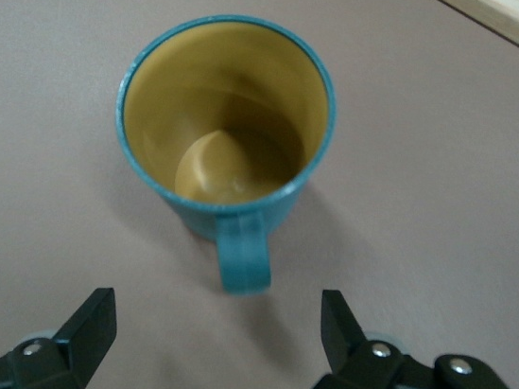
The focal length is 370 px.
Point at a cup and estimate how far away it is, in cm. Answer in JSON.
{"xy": [225, 127], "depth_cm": 23.4}
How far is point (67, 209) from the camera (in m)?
0.22
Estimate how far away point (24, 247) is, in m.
0.21
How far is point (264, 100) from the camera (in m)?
0.20
